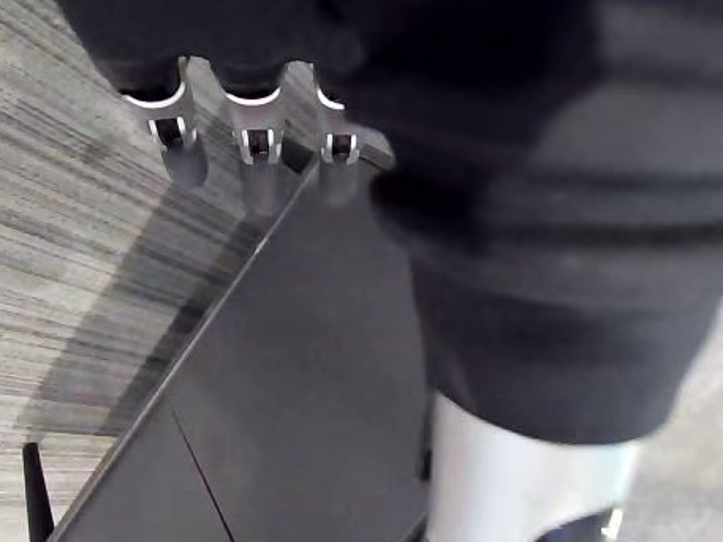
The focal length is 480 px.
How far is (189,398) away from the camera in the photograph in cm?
51.9

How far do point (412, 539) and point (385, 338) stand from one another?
0.478 feet

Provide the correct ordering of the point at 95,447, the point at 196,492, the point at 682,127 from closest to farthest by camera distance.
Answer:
the point at 682,127
the point at 196,492
the point at 95,447

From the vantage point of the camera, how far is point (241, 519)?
0.43m

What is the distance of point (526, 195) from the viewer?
0.06m

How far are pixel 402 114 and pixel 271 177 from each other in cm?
11.7

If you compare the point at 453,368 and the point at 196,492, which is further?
the point at 196,492

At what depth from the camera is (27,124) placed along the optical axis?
0.53 meters

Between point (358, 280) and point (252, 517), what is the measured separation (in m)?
0.23

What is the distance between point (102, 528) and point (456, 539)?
23.57 inches

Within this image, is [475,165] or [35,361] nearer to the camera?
[475,165]

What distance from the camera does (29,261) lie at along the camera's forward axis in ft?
2.01

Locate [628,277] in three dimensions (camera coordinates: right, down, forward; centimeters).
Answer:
(3.3, 0.1, 6.2)

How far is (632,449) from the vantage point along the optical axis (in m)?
0.08

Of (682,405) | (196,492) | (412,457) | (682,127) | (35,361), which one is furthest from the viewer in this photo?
(35,361)

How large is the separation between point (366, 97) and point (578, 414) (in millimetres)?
54

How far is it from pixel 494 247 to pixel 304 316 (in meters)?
0.41

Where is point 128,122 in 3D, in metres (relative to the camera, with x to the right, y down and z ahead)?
(-0.299, -0.190, 0.591)

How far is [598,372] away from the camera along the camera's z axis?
0.223 feet

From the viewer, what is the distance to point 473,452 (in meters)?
0.08

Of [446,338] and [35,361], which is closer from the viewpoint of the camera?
[446,338]

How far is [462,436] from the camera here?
0.258 feet

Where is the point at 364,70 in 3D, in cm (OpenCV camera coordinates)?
(0.0, -2.8, 6.8)
